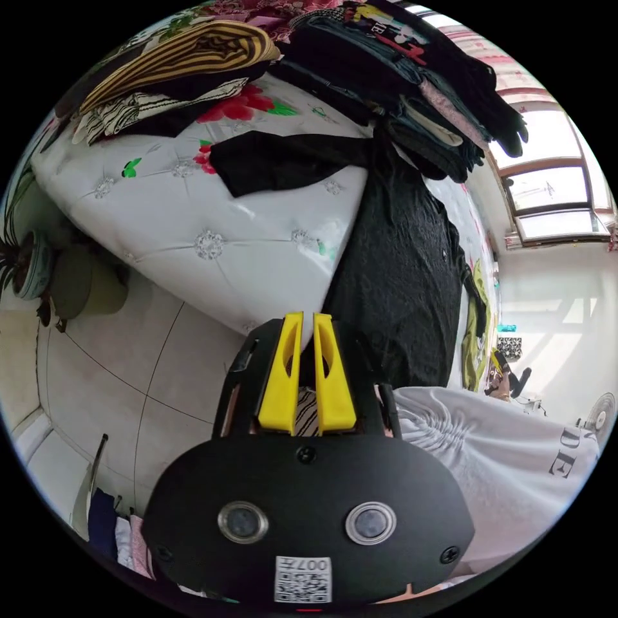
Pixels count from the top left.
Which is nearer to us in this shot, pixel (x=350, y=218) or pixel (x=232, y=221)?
Pixel (x=232, y=221) is nearer.
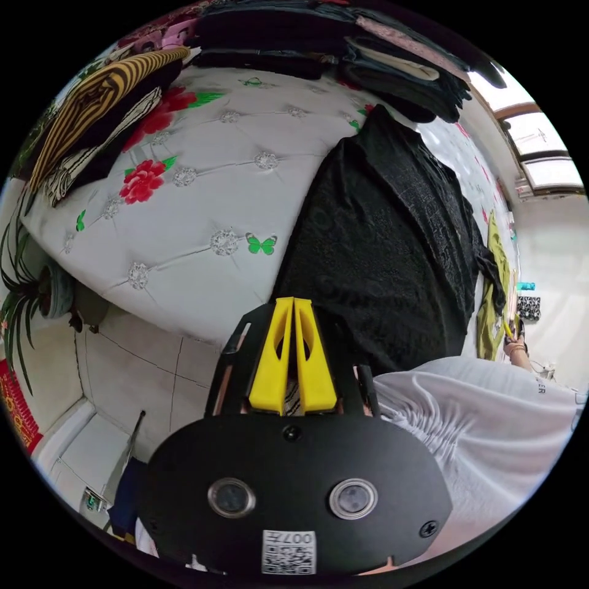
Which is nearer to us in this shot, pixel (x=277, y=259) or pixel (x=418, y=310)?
Pixel (x=277, y=259) is nearer.
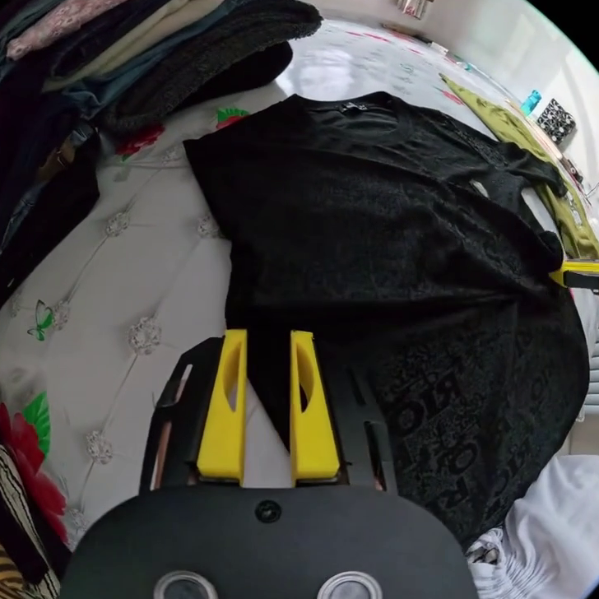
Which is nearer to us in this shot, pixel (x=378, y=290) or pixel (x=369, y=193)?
Pixel (x=378, y=290) is nearer.
